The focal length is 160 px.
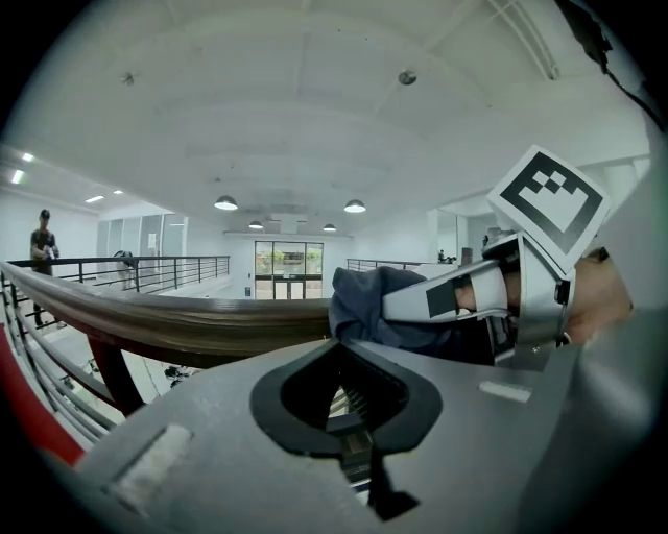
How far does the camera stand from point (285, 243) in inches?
295.90

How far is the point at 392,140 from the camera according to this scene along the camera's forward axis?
8.890 feet

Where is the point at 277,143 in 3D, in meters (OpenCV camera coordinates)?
(-1.278, -2.528, 2.753)

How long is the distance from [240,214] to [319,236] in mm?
3764

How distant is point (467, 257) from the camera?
2.151 m

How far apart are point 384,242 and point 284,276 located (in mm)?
5078

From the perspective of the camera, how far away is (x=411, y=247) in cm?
377.9

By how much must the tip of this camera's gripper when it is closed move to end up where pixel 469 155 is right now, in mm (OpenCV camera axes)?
(2111, -1785, 1704)

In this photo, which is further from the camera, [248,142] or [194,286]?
[194,286]

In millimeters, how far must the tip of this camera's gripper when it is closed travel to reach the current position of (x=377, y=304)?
53

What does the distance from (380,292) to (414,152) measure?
4.179 meters

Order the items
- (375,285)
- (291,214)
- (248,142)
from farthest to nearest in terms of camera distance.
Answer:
1. (291,214)
2. (248,142)
3. (375,285)

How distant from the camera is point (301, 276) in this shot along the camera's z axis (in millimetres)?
7811

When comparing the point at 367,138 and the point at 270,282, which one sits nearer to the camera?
the point at 367,138

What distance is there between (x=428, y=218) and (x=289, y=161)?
11.556 feet

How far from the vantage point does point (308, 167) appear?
3642mm

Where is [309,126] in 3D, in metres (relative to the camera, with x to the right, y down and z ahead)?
(-0.536, -2.588, 2.429)

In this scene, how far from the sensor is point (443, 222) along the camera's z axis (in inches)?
140.46

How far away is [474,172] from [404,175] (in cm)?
184.7

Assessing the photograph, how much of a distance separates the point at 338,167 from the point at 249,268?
232.53 inches

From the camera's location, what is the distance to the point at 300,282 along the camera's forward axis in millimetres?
7805

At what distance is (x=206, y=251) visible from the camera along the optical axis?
15.593 ft

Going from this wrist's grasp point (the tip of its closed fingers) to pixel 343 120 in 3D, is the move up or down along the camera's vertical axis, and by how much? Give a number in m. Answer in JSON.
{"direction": "up", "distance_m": 2.659}

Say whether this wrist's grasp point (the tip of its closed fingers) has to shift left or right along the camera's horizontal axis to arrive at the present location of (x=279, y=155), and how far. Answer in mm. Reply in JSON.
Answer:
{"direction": "left", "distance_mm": 1359}

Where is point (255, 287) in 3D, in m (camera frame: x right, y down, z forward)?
(-4.005, 1.190, 7.131)

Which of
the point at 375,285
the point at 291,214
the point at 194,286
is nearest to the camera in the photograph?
the point at 375,285
